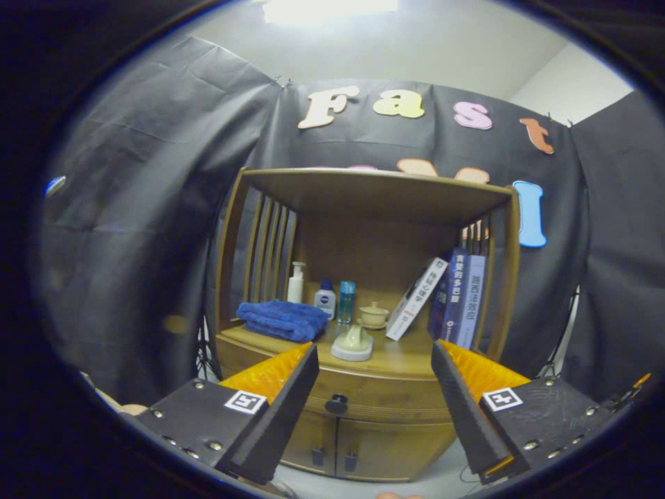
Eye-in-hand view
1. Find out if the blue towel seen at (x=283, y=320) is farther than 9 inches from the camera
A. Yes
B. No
A
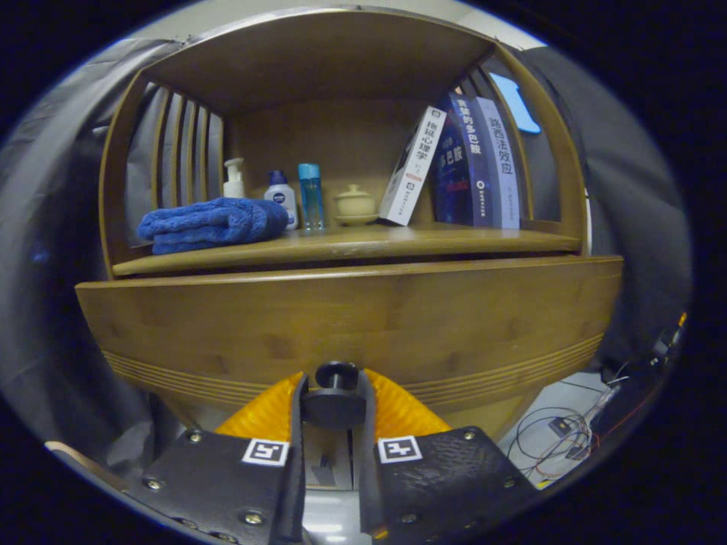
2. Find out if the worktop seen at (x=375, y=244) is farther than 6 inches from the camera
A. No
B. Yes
B
